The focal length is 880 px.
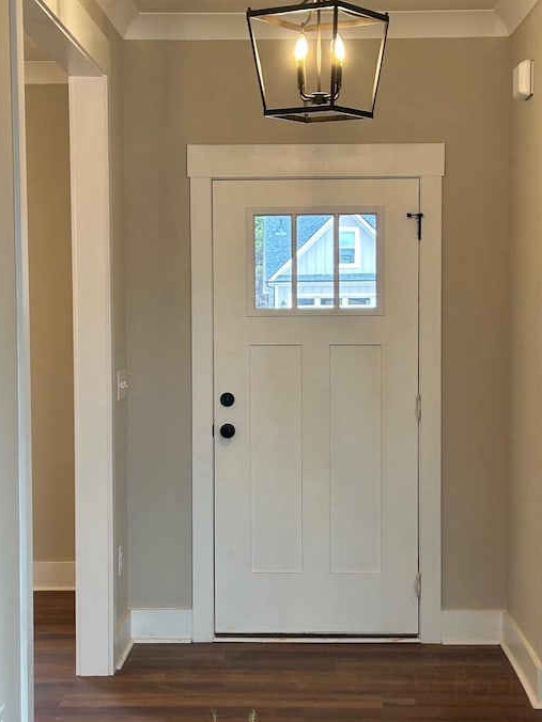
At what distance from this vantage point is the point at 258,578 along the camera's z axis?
3.89 meters

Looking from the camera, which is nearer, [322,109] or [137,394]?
[322,109]

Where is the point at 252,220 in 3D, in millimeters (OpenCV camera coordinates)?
(-80, -615, 3856)

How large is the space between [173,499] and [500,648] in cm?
157

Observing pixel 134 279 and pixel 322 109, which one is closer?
pixel 322 109

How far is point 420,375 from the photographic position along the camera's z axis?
384 centimetres

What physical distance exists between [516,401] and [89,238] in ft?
6.13

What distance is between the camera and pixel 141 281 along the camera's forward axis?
12.7ft

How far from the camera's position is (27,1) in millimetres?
2562

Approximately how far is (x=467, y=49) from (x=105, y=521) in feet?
8.19

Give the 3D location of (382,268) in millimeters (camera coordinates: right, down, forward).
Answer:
(486, -403, 3832)

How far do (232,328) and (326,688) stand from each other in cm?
155

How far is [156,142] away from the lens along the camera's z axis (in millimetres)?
3830

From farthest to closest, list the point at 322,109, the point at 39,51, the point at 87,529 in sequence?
the point at 39,51 → the point at 87,529 → the point at 322,109

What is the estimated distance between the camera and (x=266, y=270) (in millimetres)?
3869

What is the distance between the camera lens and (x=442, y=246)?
12.5 feet

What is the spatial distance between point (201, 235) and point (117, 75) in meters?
0.74

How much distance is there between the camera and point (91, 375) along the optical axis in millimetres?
3472

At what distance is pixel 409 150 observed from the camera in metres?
3.79

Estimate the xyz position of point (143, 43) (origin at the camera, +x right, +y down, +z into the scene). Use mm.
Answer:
(-545, -1363, 3799)

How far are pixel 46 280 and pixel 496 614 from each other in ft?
9.14

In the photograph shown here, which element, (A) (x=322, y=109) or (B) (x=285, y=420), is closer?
(A) (x=322, y=109)

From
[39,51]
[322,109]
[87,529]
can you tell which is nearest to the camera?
[322,109]
